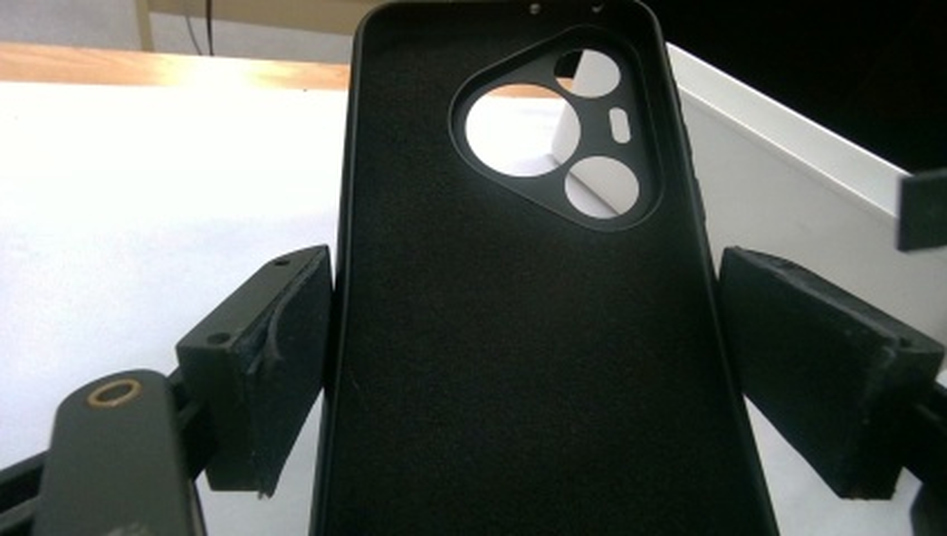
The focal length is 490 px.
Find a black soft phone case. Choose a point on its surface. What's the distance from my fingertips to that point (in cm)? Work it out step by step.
Where the fingertips would meet: at (514, 300), depth ≈ 11.4 cm
Black soft phone case: at (537, 412), depth ≈ 8.2 cm
Forward = object depth - fingertip depth = 8.2 - 11.4 = -3.2 cm
Right of the fingertips ≈ 0.1 cm
Down from the fingertips ≈ 1.7 cm
Straight-line distance = √(forward² + right² + down²) = √((-3.2)² + 0.1² + 1.7²) = 3.6 cm
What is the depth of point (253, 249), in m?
0.22
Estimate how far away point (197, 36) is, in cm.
142.9
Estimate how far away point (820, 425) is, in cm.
6.6
